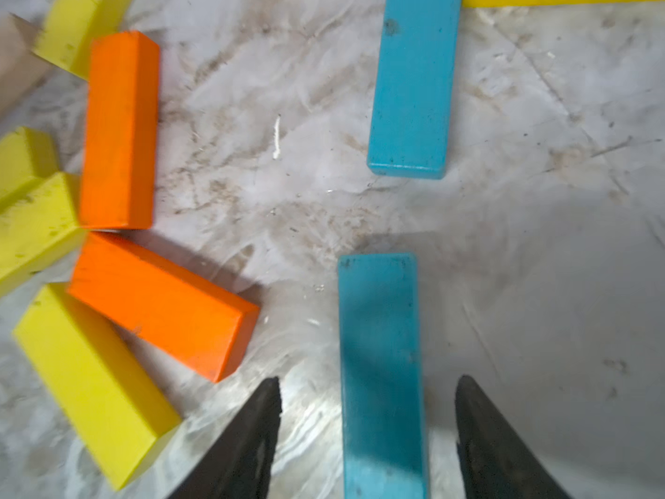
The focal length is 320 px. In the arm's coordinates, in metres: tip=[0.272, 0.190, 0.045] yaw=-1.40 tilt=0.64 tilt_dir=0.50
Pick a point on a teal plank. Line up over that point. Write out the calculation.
Teal plank: at (381, 326)
Spot straight below the gripper: (382, 375)
Offset right in the image ≈ 0.000 m
Offset up in the image ≈ 0.015 m
Image right, in the arm's axes = (cos(yaw), sin(yaw)) = (cos(-1.40), sin(-1.40)) = (0.170, -0.985)
Image up, in the arm's axes = (-sin(yaw), cos(yaw)) = (0.985, 0.170)
Move = offset right × image right + offset up × image up = 0.000 × (0.170, -0.985) + 0.015 × (0.985, 0.170) = (0.015, 0.003) m
Target = tip + move = (0.272, 0.190) + (0.015, 0.003) = (0.287, 0.193) m
Distance to move = √(0.015² + 0.003²) = 0.015 m
Already lined up (within 0.02 m)? 0.015 < 0.02, so yes
